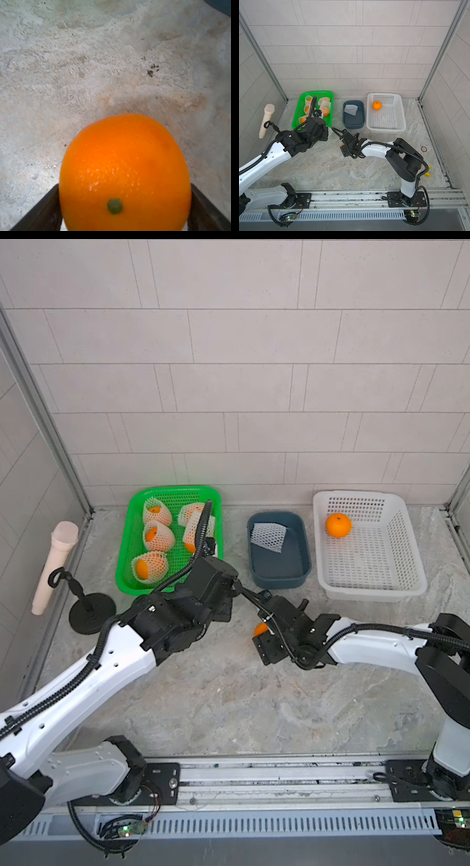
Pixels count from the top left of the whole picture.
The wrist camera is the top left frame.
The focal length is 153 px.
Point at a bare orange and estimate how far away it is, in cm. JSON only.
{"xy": [124, 166], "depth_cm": 6.8}
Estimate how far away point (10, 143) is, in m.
0.131
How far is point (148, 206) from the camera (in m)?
0.065
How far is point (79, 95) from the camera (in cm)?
13.4
